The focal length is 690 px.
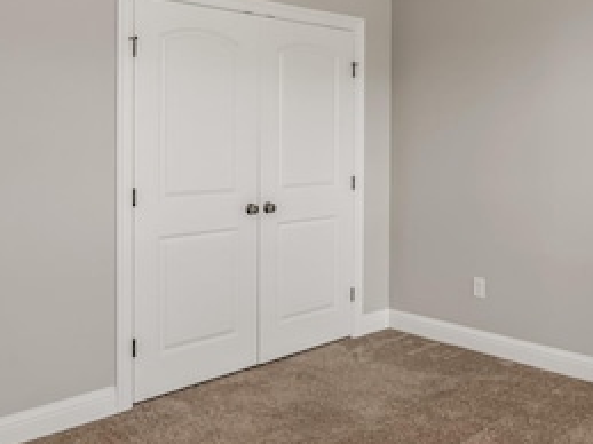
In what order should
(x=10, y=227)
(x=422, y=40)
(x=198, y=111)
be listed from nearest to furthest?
(x=10, y=227), (x=198, y=111), (x=422, y=40)

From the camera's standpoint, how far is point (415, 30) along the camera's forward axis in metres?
4.43

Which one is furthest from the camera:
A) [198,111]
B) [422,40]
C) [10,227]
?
[422,40]

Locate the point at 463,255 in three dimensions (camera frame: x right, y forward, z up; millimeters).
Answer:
(1065, 4322, -204)

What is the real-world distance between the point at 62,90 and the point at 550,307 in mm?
2800

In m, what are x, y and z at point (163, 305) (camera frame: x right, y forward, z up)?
(-0.65, 3.70, -0.41)

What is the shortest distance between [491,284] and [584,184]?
888 mm

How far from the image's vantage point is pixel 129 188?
349 cm

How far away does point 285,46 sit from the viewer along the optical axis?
159 inches

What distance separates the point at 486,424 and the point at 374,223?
177 cm

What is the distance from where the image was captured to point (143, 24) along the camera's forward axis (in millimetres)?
3445

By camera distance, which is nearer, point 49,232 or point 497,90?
point 49,232

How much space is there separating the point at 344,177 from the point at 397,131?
521mm

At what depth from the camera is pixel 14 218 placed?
316 cm

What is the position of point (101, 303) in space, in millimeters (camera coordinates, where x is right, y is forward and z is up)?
(-894, 3478, -365)

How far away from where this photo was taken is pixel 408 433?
3.18 m

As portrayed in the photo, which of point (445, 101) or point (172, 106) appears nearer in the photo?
point (172, 106)

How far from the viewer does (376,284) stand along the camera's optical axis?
4754 millimetres

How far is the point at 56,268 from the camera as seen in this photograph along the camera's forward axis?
3316 mm

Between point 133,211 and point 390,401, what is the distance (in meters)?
1.58

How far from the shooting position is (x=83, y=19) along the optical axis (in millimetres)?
3251

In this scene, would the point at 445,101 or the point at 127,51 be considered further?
the point at 445,101

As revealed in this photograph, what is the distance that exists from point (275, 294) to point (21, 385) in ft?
4.72
